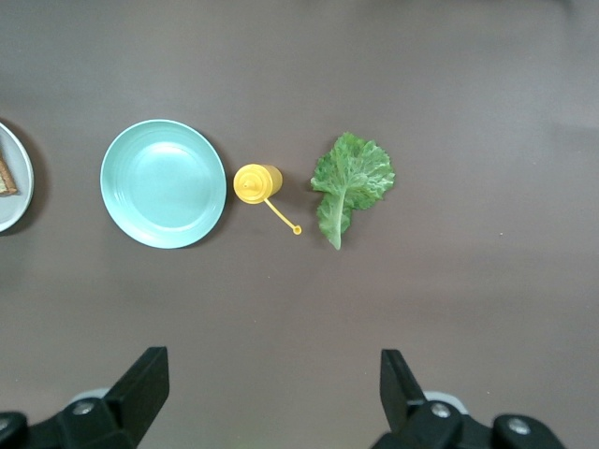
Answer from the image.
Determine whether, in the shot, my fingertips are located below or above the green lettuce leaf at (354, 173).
below
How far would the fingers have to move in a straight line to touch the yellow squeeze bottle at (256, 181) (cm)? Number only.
29.0
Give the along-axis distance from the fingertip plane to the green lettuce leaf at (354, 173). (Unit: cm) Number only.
39.6
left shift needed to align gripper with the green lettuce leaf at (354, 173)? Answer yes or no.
no
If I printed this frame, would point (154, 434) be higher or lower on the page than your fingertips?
lower
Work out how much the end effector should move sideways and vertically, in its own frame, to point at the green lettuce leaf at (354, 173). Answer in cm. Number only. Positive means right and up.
[9.4, 9.4]
